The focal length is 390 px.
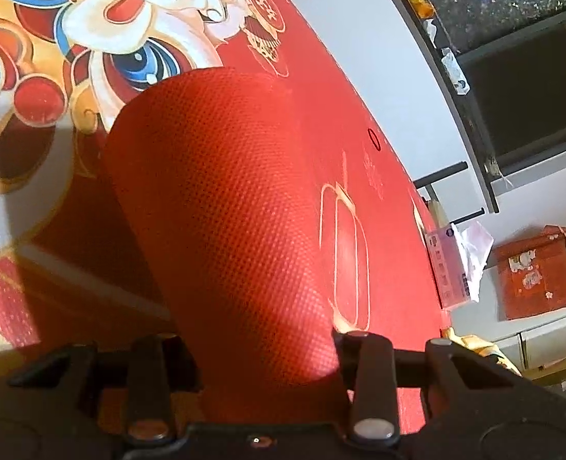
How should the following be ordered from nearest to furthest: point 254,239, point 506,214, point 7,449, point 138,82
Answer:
point 7,449, point 254,239, point 138,82, point 506,214

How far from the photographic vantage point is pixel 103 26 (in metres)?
0.17

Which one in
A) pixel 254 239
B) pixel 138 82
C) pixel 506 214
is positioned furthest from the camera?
pixel 506 214

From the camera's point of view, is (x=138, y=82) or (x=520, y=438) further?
(x=138, y=82)

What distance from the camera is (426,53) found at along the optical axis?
1211 millimetres

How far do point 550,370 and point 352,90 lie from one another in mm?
2046

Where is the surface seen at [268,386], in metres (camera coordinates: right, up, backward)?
(-0.003, -0.039, -0.092)

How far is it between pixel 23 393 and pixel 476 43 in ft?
5.41

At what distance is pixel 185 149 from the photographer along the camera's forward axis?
0.09 m

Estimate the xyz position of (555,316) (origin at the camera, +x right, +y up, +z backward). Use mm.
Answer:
(1293, -406, -1456)

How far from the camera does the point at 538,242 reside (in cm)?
170.2

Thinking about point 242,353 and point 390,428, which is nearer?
point 390,428

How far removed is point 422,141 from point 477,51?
0.46 meters

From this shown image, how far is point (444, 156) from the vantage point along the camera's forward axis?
153.2 centimetres

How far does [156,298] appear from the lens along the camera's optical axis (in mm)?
147

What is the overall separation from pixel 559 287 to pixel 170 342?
1.98m

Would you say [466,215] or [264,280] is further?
[466,215]

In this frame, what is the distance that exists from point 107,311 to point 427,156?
5.276 ft

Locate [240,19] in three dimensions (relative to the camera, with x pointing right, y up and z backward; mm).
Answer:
(-37, 197, -322)

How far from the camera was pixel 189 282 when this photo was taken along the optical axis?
0.09 metres

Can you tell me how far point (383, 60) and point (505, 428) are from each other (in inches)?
55.16

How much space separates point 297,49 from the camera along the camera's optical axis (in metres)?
0.43

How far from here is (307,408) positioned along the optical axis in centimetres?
9.2
